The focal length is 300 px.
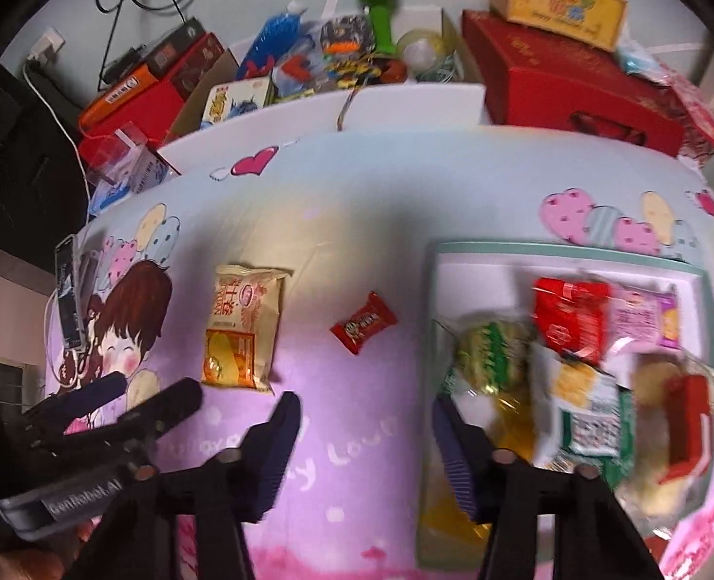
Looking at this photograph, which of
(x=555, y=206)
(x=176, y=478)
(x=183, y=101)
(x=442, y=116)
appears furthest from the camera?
(x=183, y=101)

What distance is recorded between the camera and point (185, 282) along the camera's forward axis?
0.867ft

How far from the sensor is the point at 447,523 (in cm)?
13.5

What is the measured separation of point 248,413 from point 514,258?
0.237 metres

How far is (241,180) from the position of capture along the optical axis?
292 millimetres

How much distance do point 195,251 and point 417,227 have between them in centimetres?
21.7

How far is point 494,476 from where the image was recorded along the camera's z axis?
0.068m

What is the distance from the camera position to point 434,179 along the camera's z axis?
24.9cm

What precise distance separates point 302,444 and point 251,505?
148 millimetres

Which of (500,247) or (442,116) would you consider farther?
(442,116)

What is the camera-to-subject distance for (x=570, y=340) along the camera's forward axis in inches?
5.62

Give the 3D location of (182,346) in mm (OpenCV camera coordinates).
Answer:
(-164, 49, 243)

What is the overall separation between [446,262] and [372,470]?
0.525ft

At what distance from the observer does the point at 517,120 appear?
28.0cm

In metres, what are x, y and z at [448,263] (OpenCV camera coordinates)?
(0.068, -0.021, 0.216)

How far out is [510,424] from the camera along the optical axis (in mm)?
153

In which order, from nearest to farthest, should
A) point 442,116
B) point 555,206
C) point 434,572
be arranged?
point 434,572
point 555,206
point 442,116

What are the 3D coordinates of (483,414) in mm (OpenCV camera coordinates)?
(86, 83, 178)

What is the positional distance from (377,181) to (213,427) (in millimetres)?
258

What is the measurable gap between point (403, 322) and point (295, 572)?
229 millimetres

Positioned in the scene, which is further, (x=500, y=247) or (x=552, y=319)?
(x=500, y=247)

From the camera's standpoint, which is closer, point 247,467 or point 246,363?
point 247,467

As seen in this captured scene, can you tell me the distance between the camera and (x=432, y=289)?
214 mm
